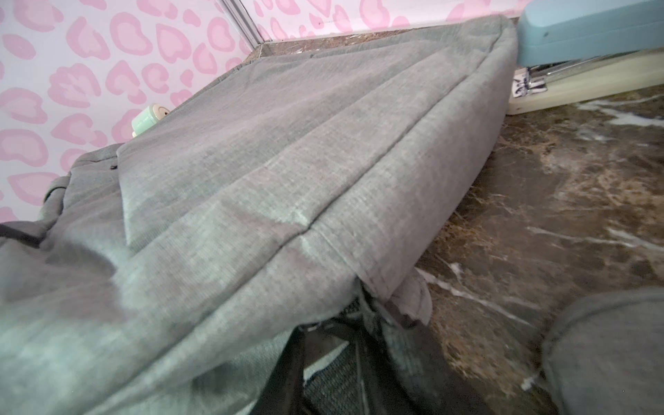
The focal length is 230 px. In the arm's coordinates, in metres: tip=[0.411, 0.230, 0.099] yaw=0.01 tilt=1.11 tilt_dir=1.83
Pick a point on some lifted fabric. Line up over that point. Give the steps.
Lifted fabric: at (251, 161)
Where the gripper would land: (331, 341)
Gap right in the picture ≈ -0.021 m
Gap up in the picture ≈ 0.067 m
Picture right, in the arm's axes = (cos(yaw), sin(yaw)) = (cos(0.01), sin(0.01)) = (1.000, 0.010)
Picture up, in the arm's axes = (-sin(yaw), cos(yaw)) = (-0.010, 1.000)
Move = gap right × picture right + gap up × picture up = -0.021 × (1.000, 0.010) + 0.067 × (-0.010, 1.000) = (-0.022, 0.067) m
New position = tip + move = (0.411, 0.230) + (-0.022, 0.067) = (0.389, 0.297) m
Distance to move = √((-0.022)² + 0.067²) = 0.071 m
Already lined up (within 0.02 m)? 0.071 ≥ 0.02, so no
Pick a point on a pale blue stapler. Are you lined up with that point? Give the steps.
Pale blue stapler: at (582, 39)
Where the gripper would land: (331, 341)
Gap right in the picture ≈ 0.164 m
Gap up in the picture ≈ 0.160 m
Picture right, in the arm's axes = (cos(yaw), sin(yaw)) = (cos(0.01), sin(0.01)) = (1.000, 0.010)
Picture up, in the arm's axes = (-sin(yaw), cos(yaw)) = (-0.010, 1.000)
Move = gap right × picture right + gap up × picture up = 0.164 × (1.000, 0.010) + 0.160 × (-0.010, 1.000) = (0.162, 0.162) m
New position = tip + move = (0.411, 0.230) + (0.162, 0.162) = (0.573, 0.392) m
Distance to move = √(0.162² + 0.162²) = 0.229 m
Lined up (within 0.02 m)? 0.229 ≥ 0.02, so no
